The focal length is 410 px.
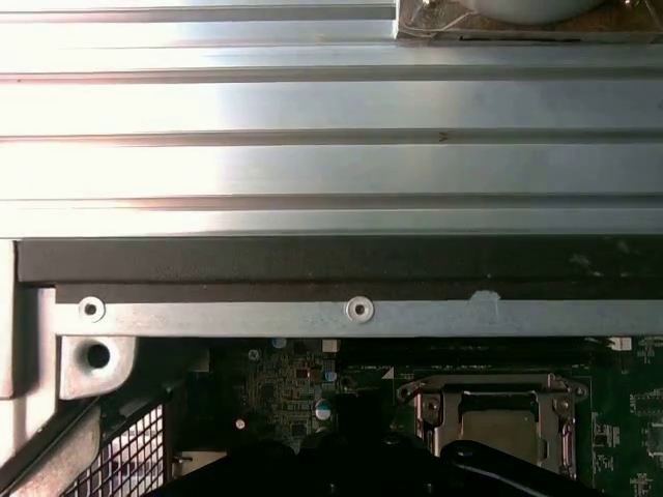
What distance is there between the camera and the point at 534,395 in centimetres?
21.7

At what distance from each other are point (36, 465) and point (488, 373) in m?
0.200

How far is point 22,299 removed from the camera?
0.253ft

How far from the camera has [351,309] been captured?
0.075 meters

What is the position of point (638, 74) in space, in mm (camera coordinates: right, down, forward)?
(193, -112, 253)

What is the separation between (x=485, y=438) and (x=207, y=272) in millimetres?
196

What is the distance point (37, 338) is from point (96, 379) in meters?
0.014

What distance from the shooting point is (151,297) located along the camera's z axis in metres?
0.076

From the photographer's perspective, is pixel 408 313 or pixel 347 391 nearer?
pixel 408 313

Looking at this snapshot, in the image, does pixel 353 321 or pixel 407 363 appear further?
pixel 407 363

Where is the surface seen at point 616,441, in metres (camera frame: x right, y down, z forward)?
(0.155, 0.102, 0.220)

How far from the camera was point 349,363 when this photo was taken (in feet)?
0.729

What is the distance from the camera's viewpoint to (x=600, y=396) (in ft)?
0.723

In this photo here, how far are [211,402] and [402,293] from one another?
178 mm

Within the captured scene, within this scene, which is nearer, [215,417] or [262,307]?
[262,307]

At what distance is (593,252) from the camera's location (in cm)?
7.4

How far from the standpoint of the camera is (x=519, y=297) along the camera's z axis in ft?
0.246
